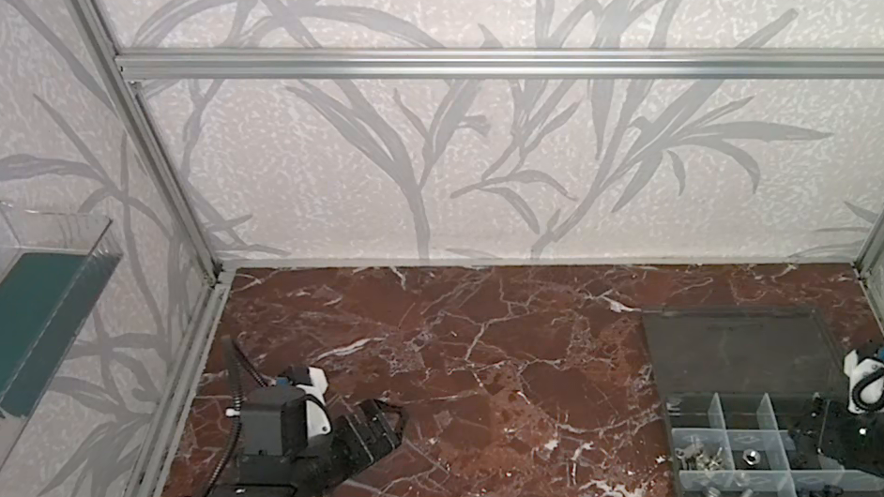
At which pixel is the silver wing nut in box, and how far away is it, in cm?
(693, 456), 96.2 cm
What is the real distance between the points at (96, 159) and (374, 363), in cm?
48.4
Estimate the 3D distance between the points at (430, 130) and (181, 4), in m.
0.37
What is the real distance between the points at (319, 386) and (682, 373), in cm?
56.5
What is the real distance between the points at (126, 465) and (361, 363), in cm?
37.4
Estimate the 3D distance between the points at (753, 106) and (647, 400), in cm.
47.4
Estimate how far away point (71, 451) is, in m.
0.91
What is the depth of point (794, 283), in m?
1.21
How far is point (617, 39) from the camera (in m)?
0.97
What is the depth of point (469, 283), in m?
1.21
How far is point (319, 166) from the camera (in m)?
1.12
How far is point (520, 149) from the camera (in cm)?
110.4
